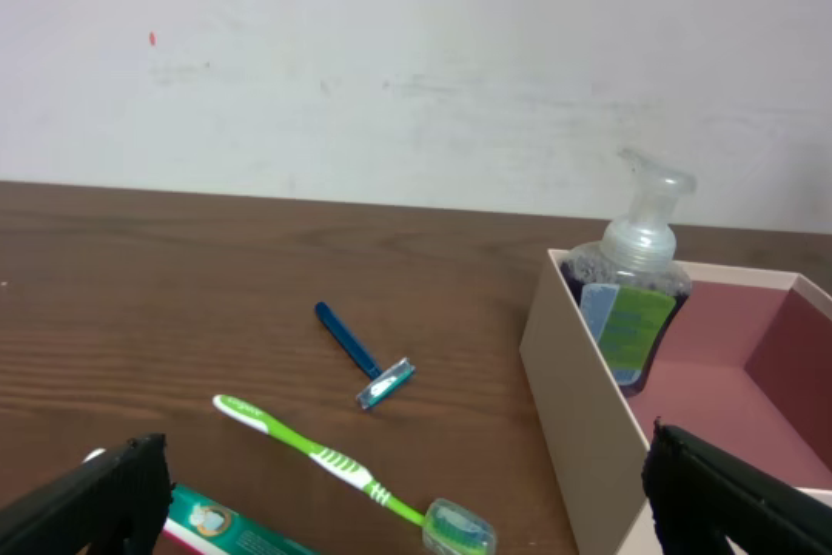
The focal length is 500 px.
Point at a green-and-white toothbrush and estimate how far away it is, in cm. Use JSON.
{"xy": [458, 532], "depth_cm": 24.0}
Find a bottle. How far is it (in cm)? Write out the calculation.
Pixel: (629, 284)
Edges: (580, 246), (686, 299)
Size in pixels = √((686 − 580)² + (299 − 246)²) = 119 px
Physical size ≈ 7.2 cm
Distance from the camera = focal length × physical size / size in pixels = 500 × 7.2 / 119 = 30.3 cm
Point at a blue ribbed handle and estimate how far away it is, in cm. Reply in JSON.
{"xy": [352, 346], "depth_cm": 36.9}
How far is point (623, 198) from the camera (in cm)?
63.8
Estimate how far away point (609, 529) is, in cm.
22.6
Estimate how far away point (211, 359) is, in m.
0.352
